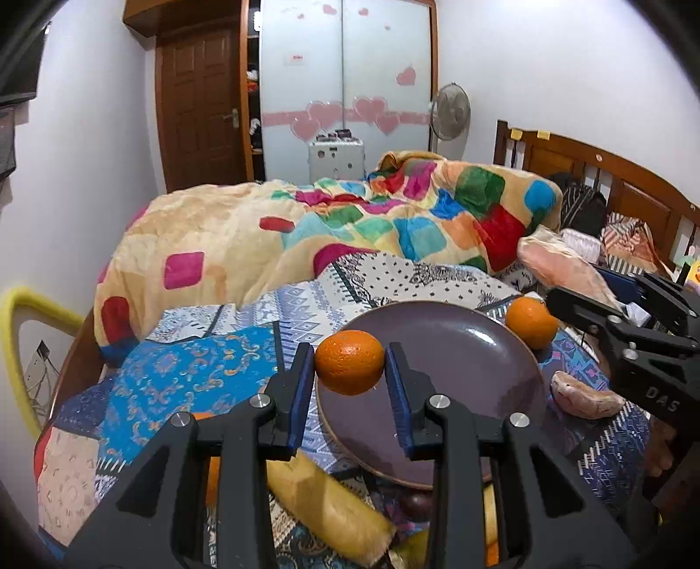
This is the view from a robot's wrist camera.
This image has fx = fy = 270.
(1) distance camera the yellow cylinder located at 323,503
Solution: It's roughly 109 mm from the lens.
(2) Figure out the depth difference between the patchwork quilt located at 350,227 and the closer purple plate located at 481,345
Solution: About 367 mm further away.
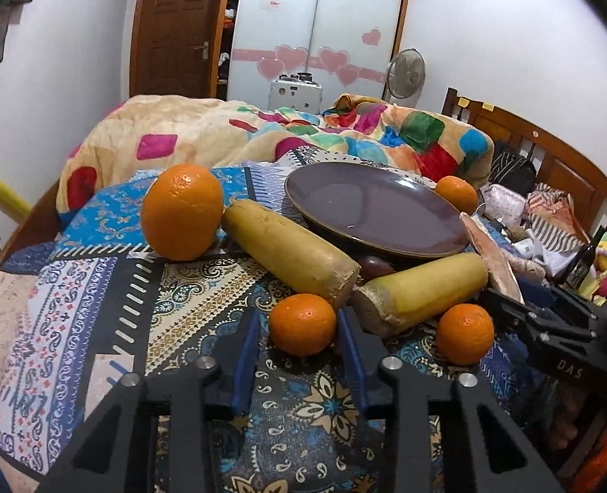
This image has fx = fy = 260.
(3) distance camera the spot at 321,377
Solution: It's roughly 113 mm from the lens.
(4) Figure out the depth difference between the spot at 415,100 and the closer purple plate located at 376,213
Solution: About 1455 mm further away.
